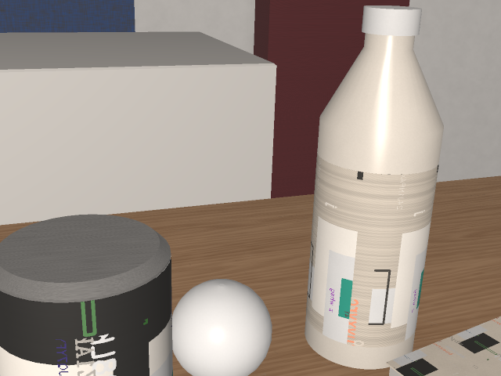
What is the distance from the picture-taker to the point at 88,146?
1.141 meters

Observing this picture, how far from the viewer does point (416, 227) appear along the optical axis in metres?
0.338

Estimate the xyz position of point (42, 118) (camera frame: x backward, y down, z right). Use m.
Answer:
(-1.098, -0.123, -0.368)

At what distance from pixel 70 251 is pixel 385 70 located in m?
0.185

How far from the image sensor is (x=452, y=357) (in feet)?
1.171

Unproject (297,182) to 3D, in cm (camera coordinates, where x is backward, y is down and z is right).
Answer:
(-299.0, -2.4, 22.4)

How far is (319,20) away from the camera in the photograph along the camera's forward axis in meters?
2.752

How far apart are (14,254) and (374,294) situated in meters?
0.201

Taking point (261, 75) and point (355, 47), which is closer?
point (261, 75)

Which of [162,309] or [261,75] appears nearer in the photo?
[162,309]

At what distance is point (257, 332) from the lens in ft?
1.069

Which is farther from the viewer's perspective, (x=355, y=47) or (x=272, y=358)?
(x=355, y=47)

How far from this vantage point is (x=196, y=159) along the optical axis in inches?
48.07

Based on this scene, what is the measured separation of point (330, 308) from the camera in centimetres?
35.9

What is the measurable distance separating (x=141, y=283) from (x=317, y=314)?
18.2 cm

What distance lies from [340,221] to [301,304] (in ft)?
0.362

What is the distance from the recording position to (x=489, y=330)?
38.5 centimetres
